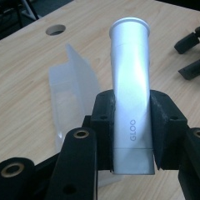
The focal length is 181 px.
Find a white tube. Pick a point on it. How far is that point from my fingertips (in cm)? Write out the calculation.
Where the fingertips would meet: at (130, 110), depth ≈ 11.2 cm
White tube: at (131, 96), depth ≈ 10.0 cm
Forward = object depth - fingertip depth = 10.0 - 11.2 = -1.2 cm
Right of the fingertips ≈ -0.1 cm
Down from the fingertips ≈ -0.9 cm
Distance = √(forward² + right² + down²) = √((-1.2)² + (-0.1)² + (-0.9)²) = 1.5 cm
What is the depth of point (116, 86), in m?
0.105
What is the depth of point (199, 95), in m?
0.278
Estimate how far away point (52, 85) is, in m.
0.294
